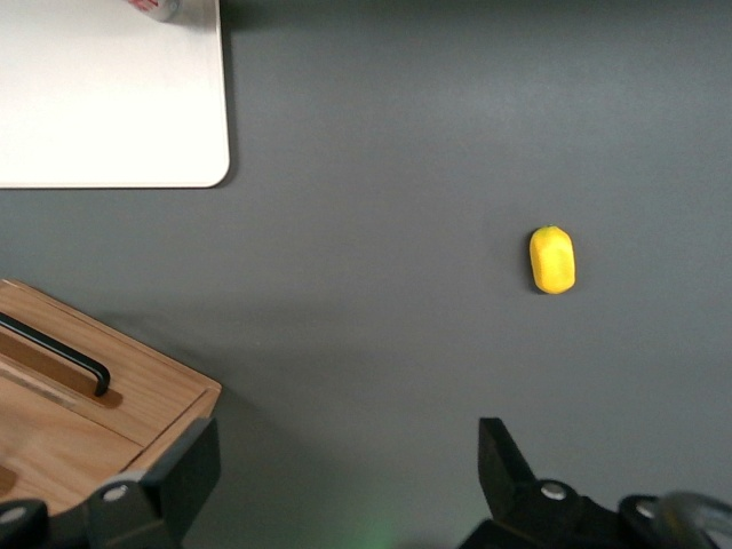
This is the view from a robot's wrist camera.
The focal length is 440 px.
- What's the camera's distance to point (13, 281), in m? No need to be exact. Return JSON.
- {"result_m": 0.60}
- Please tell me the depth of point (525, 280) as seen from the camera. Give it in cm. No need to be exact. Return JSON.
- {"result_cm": 56}
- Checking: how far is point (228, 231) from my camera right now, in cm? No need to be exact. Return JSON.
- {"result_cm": 57}
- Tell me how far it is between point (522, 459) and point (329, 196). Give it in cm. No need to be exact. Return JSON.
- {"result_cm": 47}
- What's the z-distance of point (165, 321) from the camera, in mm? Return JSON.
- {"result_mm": 606}
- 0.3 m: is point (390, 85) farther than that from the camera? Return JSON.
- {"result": true}
